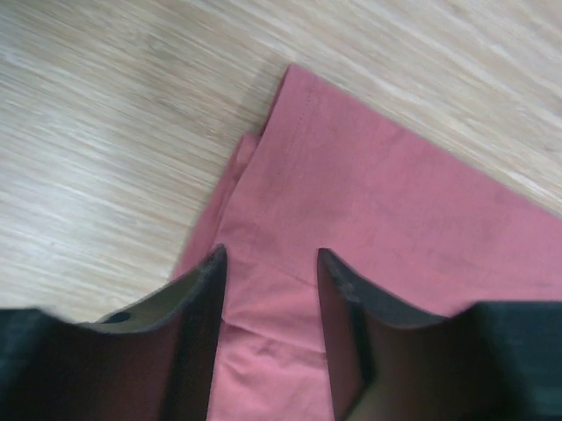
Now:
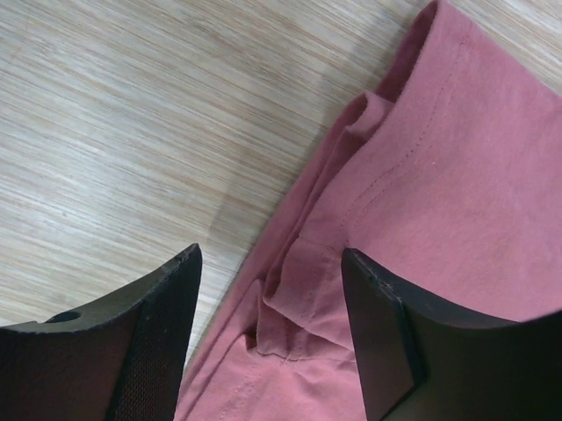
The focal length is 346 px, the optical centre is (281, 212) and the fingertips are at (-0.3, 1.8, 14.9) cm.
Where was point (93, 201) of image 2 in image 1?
[77, 233]
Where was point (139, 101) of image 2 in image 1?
[116, 156]
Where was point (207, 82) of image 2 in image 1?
[169, 141]
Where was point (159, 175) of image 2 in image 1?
[131, 211]
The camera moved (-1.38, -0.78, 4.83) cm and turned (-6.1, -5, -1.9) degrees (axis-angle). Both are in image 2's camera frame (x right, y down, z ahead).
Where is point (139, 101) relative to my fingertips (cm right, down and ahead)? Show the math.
In image 1: (116, 156)
Lens distortion: small
With the camera's turn undone = (116, 156) rotated by (6.1, 5, 1.9) degrees = (151, 115)
Parallax in y = 115 - 101 = 14 px
Pixels from centre = 115 - 212 = -97 px
Depth = (focal length × move down - pixels from centre × move ahead) / parallax = (346 × (-0.78) - (-97) × 4.83) / 14 = (-269.88 - (-468.51)) / 14 = 198.63 / 14 = 14.2 cm
Right of the camera = (x - centre x) × depth / focal length = (139 - 281) × 14.2 / 346 = -5.8 cm
Down from the camera = (y - centre y) × depth / focal length = (101 - 212) × 14.2 / 346 = -4.6 cm
From the fingertips = (right, down, depth) - fingertips = (-5.8, -4.6, 14.2) - (-0.3, 1.8, 14.9) = (-5.5, -6.4, -0.7) cm
Between the fingers? no
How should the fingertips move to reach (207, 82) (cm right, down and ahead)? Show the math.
In image 1: (169, 141)
Lens distortion: small
With the camera's turn undone = (169, 141) rotated by (6.1, 5, 1.9) degrees = (202, 101)
Parallax in y = 101 - 82 = 19 px
Pixels from centre = 101 - 212 = -111 px
Depth = (focal length × move down - pixels from centre × move ahead) / parallax = (346 × (-0.78) - (-111) × 4.83) / 19 = (-269.88 - (-536.13)) / 19 = 266.25 / 19 = 14.0 cm
Right of the camera = (x - centre x) × depth / focal length = (207 - 281) × 14.0 / 346 = -3.0 cm
Down from the camera = (y - centre y) × depth / focal length = (82 - 212) × 14.0 / 346 = -5.3 cm
From the fingertips = (right, down, depth) - fingertips = (-3.0, -5.3, 14.0) - (-0.3, 1.8, 14.9) = (-2.7, -7.1, -0.9) cm
Between the fingers? no
